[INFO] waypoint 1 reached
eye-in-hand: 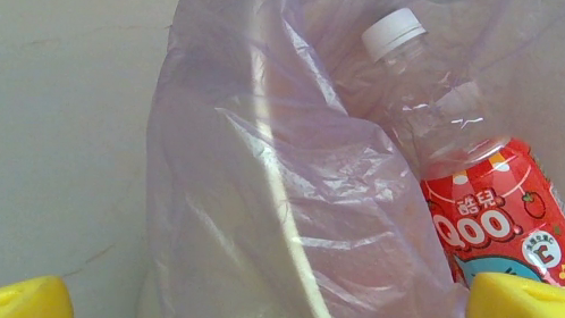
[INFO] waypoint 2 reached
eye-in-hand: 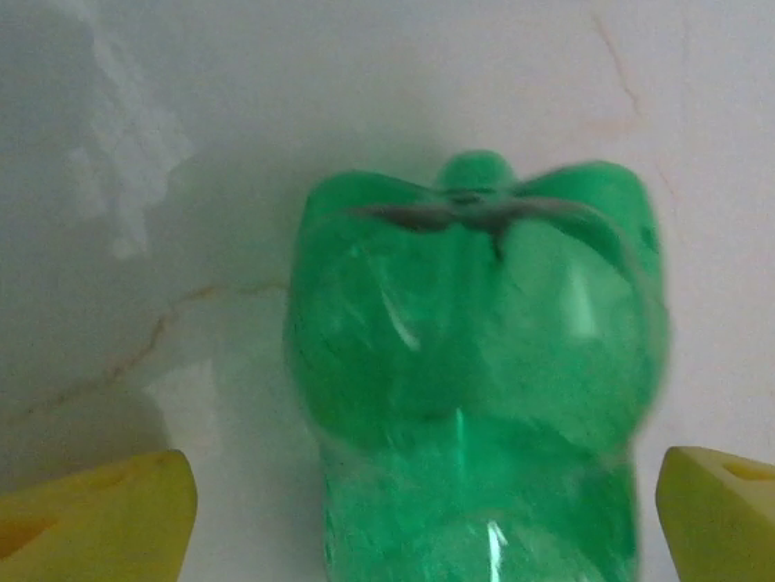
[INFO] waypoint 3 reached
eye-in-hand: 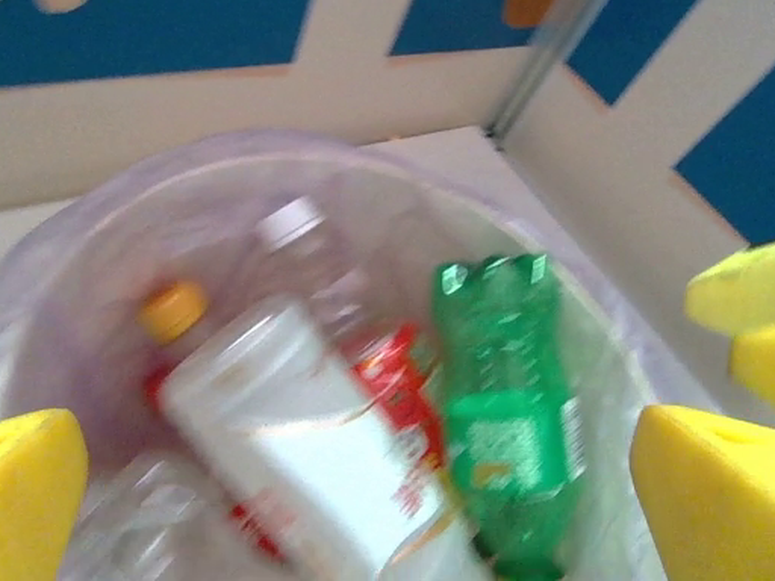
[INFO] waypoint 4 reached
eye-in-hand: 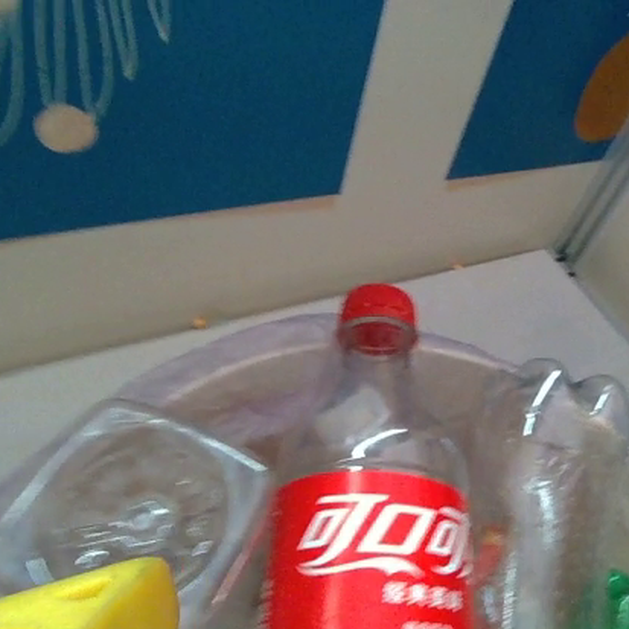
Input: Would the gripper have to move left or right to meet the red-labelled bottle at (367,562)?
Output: left
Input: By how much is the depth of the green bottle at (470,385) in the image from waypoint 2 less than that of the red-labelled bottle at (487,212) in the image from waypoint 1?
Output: 13.6 centimeters
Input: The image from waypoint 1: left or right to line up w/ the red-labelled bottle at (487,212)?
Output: right
